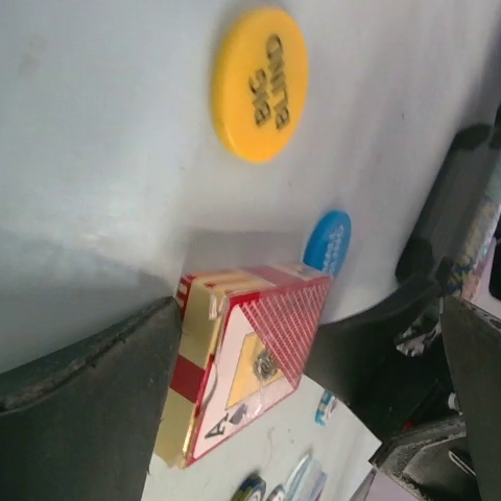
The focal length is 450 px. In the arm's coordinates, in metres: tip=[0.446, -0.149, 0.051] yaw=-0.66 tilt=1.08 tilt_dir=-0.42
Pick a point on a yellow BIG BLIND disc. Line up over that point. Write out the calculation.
Yellow BIG BLIND disc: pixel (261, 65)
Going straight down, the gripper lands at: (242, 279)
Error right in the picture ≈ 0.031 m
Error up in the picture ≈ 0.065 m
Picture right, in the arm's axes = (cos(yaw), sin(yaw)) = (cos(-0.66), sin(-0.66)) = (0.790, -0.613)
Picture up, in the arm's axes = (-sin(yaw), cos(yaw)) = (0.613, 0.790)
Move = error right * picture right + error up * picture up = 0.031 * (0.790, -0.613) + 0.065 * (0.613, 0.790) = (0.064, 0.032) m
Goal = tip + move = (0.446, -0.149) + (0.064, 0.032) = (0.510, -0.117) m
Length of the move = sqrt(0.064^2 + 0.032^2) = 0.072 m
Already lined up (within 0.02 m)? 0.072 >= 0.02, so no
